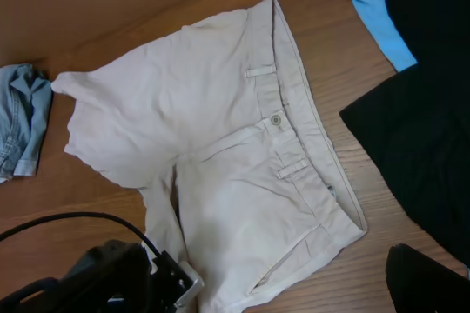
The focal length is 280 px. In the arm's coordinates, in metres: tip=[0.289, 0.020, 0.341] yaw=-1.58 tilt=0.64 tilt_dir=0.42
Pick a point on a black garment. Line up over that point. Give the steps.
Black garment: at (447, 126)
Spot straight below the gripper: (334, 211)
Error right in the image ≈ 0.152 m
Error up in the image ≈ 0.116 m
Image right, in the arm's axes = (cos(yaw), sin(yaw)) = (cos(-1.58), sin(-1.58)) = (-0.009, -1.000)
Image up, in the arm's axes = (-sin(yaw), cos(yaw)) = (1.000, -0.009)
Move = error right * image right + error up * image up = 0.152 * (-0.009, -1.000) + 0.116 * (1.000, -0.009) = (0.115, -0.153) m
New position = tip + move = (0.289, 0.020) + (0.115, -0.153) = (0.404, -0.133) m
Distance to move = sqrt(0.115^2 + (-0.153)^2) = 0.191 m
Lined up before moving (within 0.02 m)? 0.191 >= 0.02, so no
